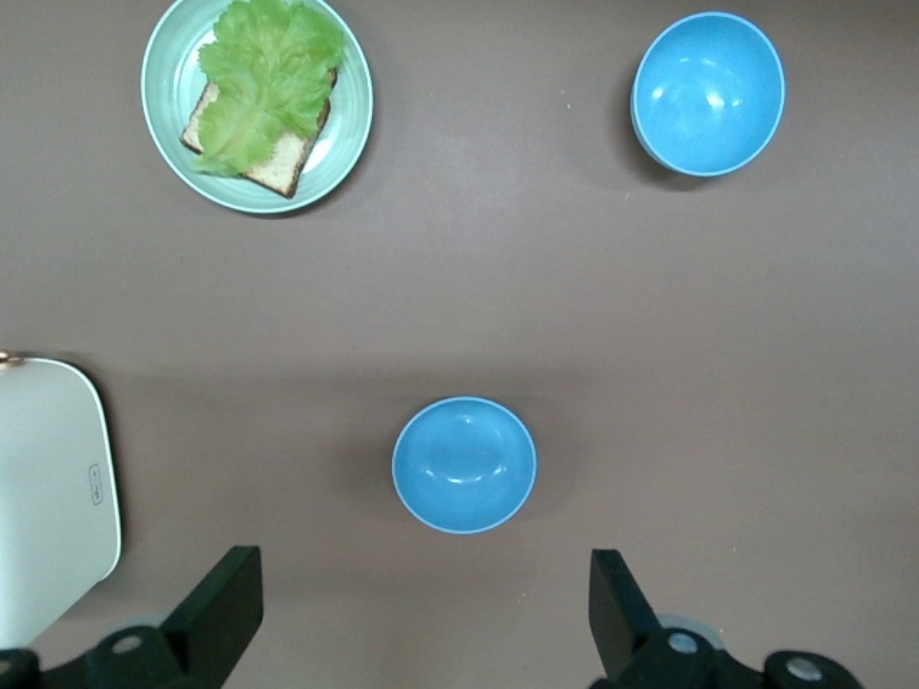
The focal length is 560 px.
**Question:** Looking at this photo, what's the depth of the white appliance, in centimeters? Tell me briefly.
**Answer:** The depth is 46.3 centimeters.

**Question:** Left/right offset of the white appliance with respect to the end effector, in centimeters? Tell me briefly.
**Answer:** Something like 33.0 centimeters left.

